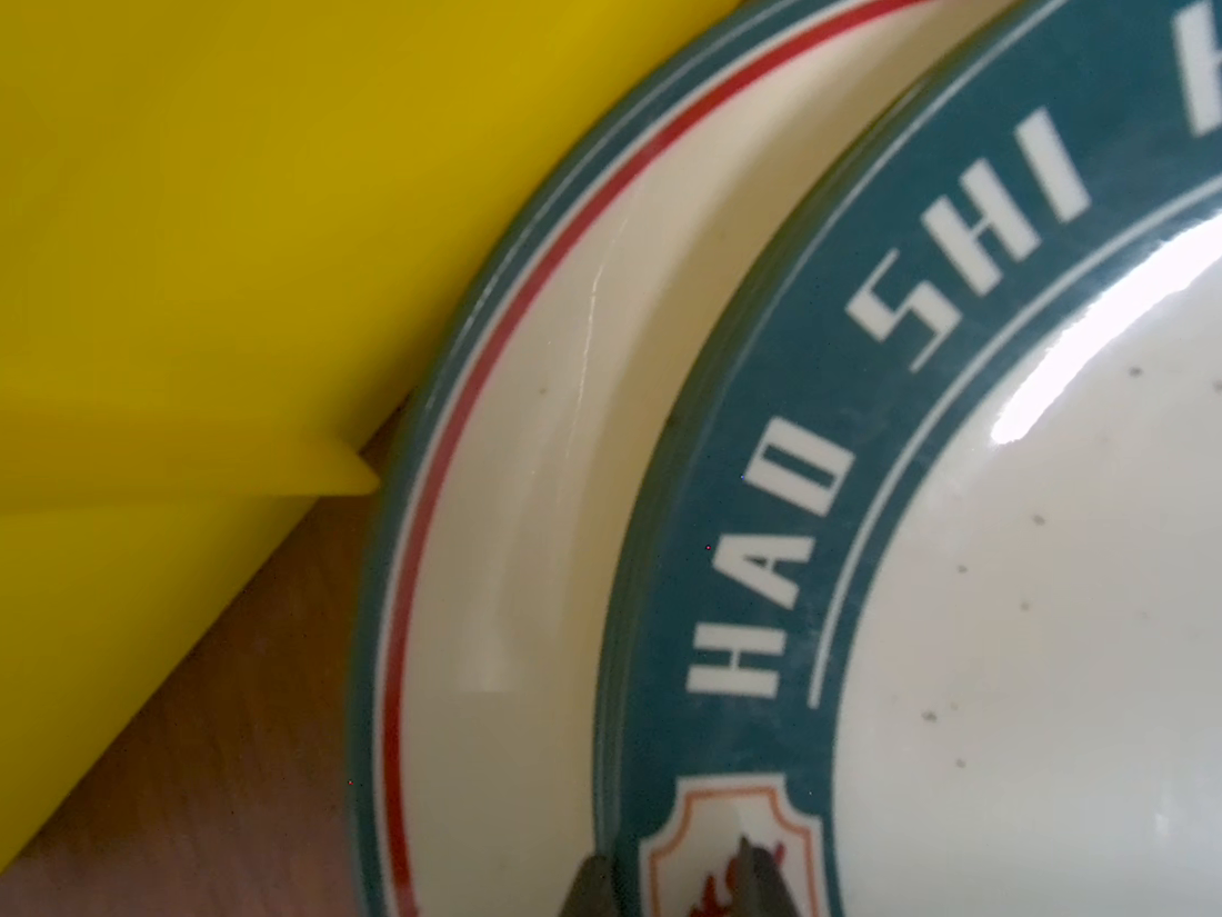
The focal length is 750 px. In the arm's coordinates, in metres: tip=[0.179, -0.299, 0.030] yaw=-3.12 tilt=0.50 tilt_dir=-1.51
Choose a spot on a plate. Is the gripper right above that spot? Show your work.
Plate: pixel (1190, 607)
Spot straight below the gripper: (674, 890)
Gap right in the image ≈ 0.066 m
Gap up in the image ≈ 0.033 m
Image right, in the arm's axes = (cos(yaw), sin(yaw)) = (cos(-3.12), sin(-3.12)) = (-1.000, -0.022)
Image up, in the arm's axes = (-sin(yaw), cos(yaw)) = (0.022, -1.000)
Move = gap right × image right + gap up × image up = 0.066 × (-1.000, -0.022) + 0.033 × (0.022, -1.000) = (-0.065, -0.034) m
Goal = tip + move = (0.179, -0.299) + (-0.065, -0.034) = (0.114, -0.333) m
Length of the move = √((-0.065)² + (-0.034)²) = 0.073 m
Lined up (within 0.02 m)? 0.073 ≥ 0.02, so no
